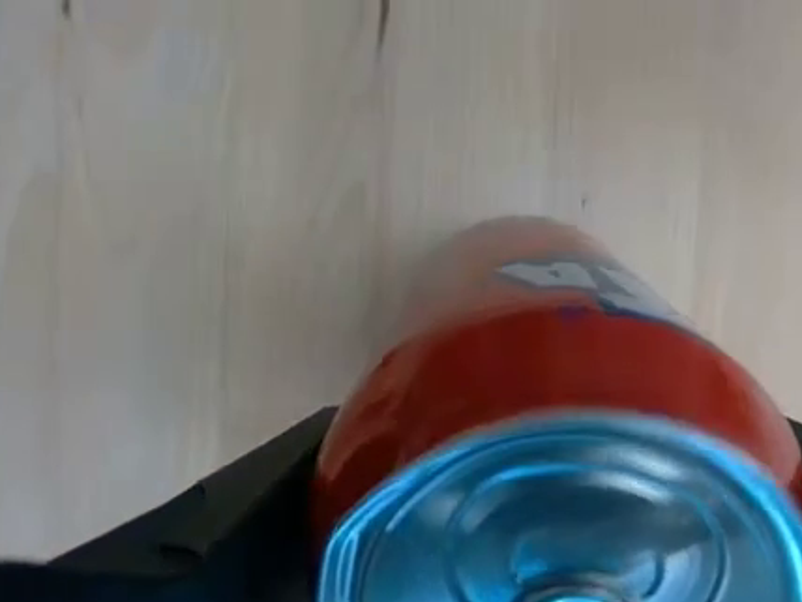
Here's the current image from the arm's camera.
the red soda can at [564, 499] less than 3 centimeters from the end effector fingertips
Answer yes or no.
Answer: No
